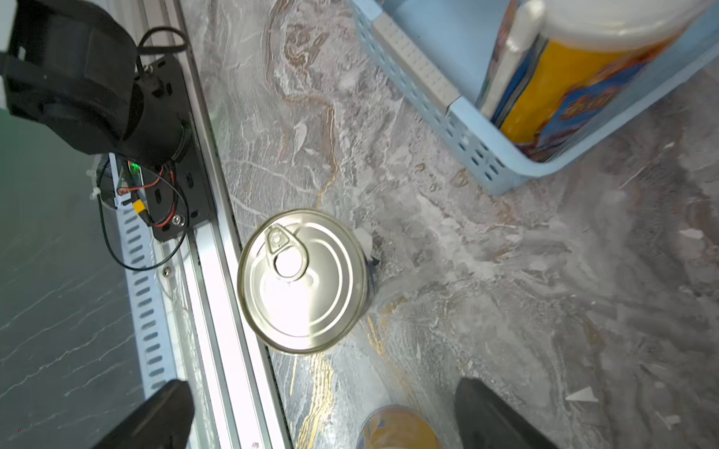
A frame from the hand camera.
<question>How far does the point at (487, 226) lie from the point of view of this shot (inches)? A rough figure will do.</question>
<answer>Close to 10 in.</answer>
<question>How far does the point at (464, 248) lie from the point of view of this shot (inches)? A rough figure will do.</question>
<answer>Close to 10 in.</answer>
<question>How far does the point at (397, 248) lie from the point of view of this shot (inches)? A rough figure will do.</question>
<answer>Close to 10 in.</answer>
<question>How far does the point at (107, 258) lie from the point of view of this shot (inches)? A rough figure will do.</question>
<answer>Close to 12 in.</answer>
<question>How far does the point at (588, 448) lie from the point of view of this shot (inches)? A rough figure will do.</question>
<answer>Close to 9 in.</answer>
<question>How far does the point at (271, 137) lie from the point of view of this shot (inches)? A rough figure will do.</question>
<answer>Close to 12 in.</answer>
